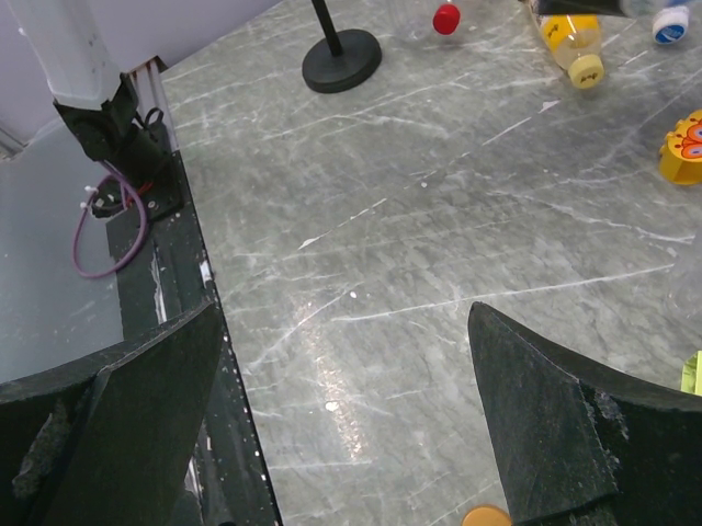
Robot, how far forward along the approach axis is the cap @ column 586, row 71 from your fingertips?
Answer: About 0.342m
Is the bottle @ column 572, row 37 on the left or right of the gripper as seen in the photo?
Answer: Right
how far do I still have to push forward to be even with the bottle @ column 572, row 37
Answer: About 0.381m
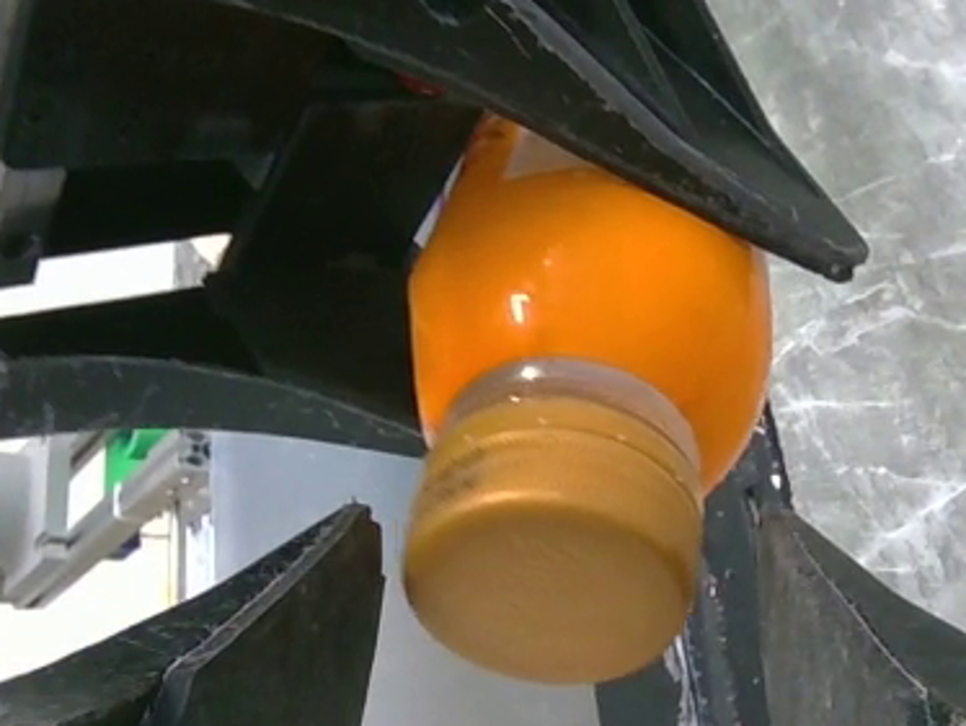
Robot, how far forward along the approach axis is the stubby orange bottle from your fingertips?
Answer: About 0.020m
